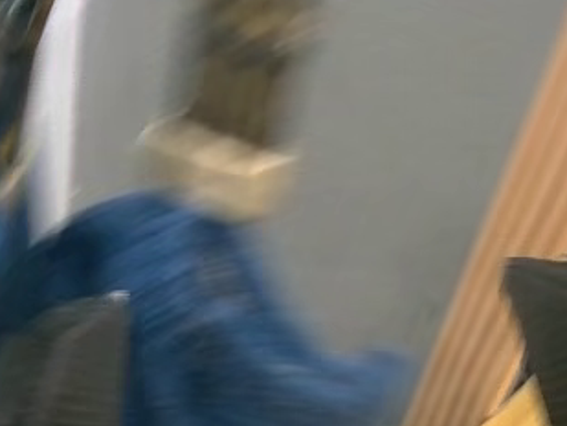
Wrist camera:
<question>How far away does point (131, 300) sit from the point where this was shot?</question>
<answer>About 11.3 centimetres.</answer>
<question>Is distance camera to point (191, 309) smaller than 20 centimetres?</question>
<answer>yes</answer>
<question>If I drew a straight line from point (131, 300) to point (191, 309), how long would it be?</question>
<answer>The distance is about 1.0 centimetres.</answer>
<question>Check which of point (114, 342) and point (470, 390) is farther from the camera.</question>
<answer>The more distant is point (470, 390).</answer>
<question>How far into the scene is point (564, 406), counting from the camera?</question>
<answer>About 9.0 centimetres.</answer>
